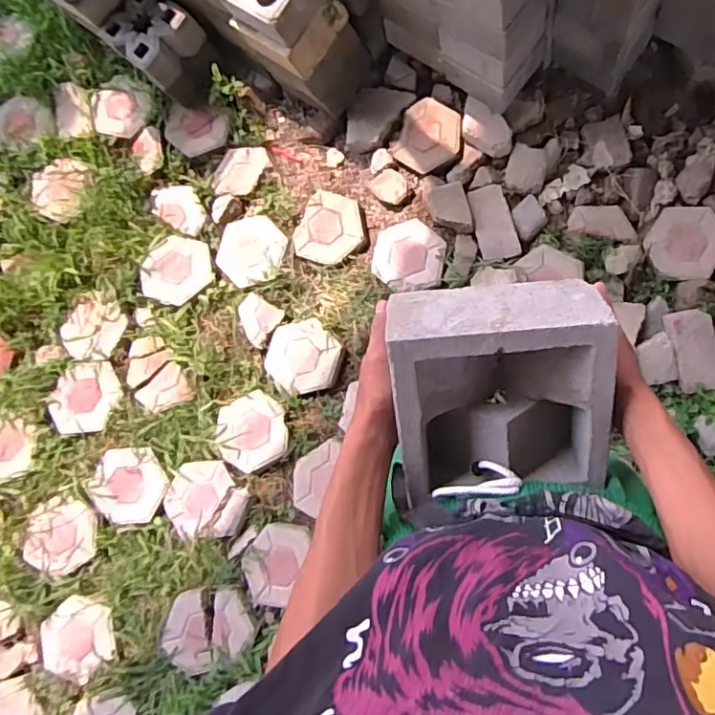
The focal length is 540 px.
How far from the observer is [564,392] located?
0.488 m

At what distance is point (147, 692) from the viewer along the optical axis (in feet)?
5.095

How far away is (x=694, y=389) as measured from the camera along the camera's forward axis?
129.4 centimetres

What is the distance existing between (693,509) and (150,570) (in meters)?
1.479

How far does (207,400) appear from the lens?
1.622 m

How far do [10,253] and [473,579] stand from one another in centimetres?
179.4

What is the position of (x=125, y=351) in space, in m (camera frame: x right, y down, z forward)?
(-0.616, -0.026, 1.680)

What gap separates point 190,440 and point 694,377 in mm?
1357

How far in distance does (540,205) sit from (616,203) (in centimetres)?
21.1

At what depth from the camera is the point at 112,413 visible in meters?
1.652

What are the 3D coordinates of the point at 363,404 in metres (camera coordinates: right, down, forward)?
(0.013, 0.043, 0.521)

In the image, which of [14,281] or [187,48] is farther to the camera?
[14,281]

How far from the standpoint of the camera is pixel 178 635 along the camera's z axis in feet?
5.066

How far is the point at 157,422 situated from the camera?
1.630m

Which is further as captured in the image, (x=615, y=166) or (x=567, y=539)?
(x=615, y=166)

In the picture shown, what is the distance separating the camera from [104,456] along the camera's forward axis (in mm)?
1641

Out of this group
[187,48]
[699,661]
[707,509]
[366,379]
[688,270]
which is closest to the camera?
[699,661]

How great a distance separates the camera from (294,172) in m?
1.642

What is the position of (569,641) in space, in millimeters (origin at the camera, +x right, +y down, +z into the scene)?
(116, 152, 284)

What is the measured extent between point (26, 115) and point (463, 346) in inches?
73.34

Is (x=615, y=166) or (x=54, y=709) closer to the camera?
(x=615, y=166)

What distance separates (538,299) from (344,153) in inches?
48.88

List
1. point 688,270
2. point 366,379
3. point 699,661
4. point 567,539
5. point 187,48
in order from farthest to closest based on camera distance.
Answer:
1. point 187,48
2. point 688,270
3. point 366,379
4. point 567,539
5. point 699,661
